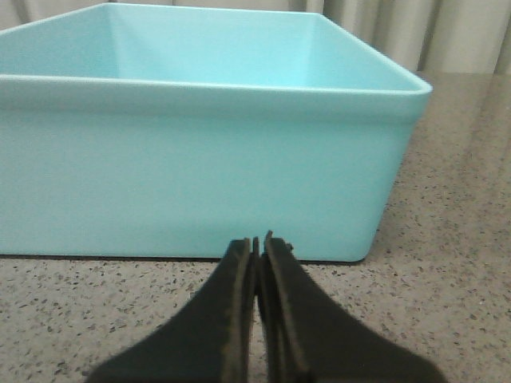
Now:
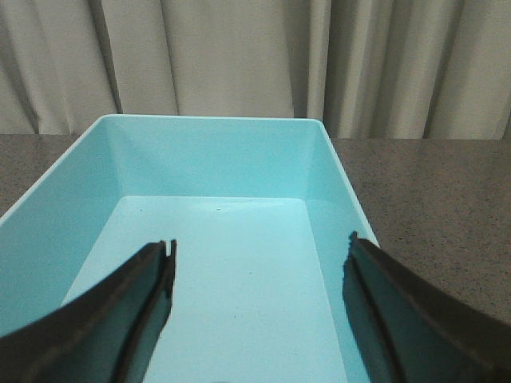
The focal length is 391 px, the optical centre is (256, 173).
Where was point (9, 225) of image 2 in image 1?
[14, 40]
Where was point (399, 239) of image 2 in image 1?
hidden
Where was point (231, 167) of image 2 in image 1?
[231, 64]
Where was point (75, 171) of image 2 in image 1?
[77, 36]
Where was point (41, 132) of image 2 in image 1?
hidden
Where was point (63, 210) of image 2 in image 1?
[65, 64]
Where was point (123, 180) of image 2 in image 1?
[122, 76]
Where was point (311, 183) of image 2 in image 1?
[309, 76]
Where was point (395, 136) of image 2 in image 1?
hidden
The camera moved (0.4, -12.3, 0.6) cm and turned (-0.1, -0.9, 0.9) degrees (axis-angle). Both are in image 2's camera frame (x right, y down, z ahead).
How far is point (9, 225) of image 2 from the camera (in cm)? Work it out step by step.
Match in image 1: (14, 40)
Lens distortion: small
Without the rotation = (14, 40) rotated by (0.1, 0.9, -0.9) degrees = (20, 44)
Parallax in y = 44 − 225 = -181 px
Pixels from centre = 44 − 173 = -129 px
Depth = (focal length × move down − pixels from centre × move ahead) ÷ parallax = (391 × (-12.3) − (-129) × 0.6) ÷ (-181) = (-4809.3 − (-77.4)) ÷ (-181) = -4731.9 ÷ (-181) = 26.1 cm
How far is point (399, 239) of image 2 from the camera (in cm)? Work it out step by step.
Match in image 1: hidden, so can't triangulate
Depth ≈ 41.9 cm
